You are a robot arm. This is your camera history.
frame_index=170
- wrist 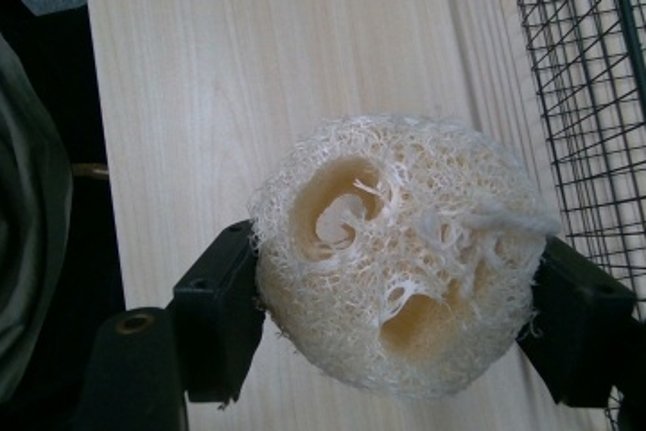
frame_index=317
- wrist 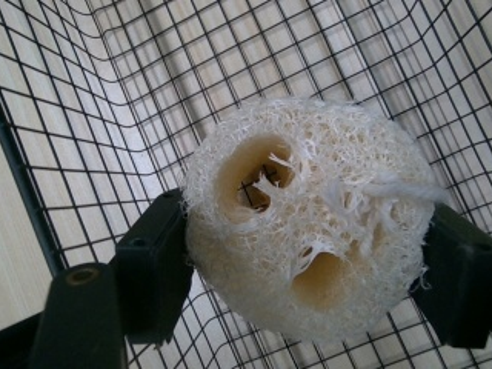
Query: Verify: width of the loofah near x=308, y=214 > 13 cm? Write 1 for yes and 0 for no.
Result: 0
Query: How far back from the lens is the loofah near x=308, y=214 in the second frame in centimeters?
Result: approximately 7.7 cm
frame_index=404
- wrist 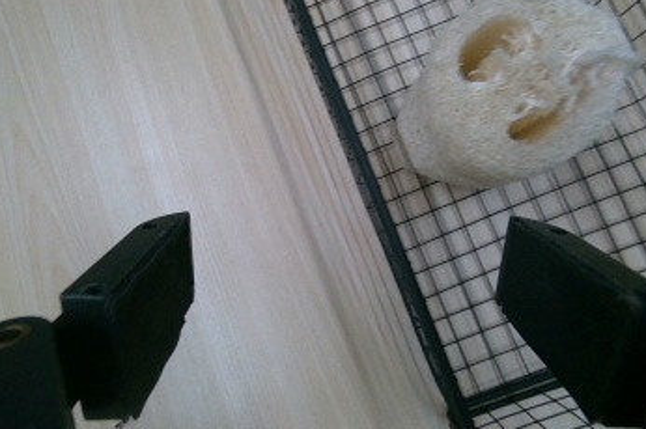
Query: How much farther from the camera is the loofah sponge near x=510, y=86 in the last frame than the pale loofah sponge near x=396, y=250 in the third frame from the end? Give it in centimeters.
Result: 5.7 cm
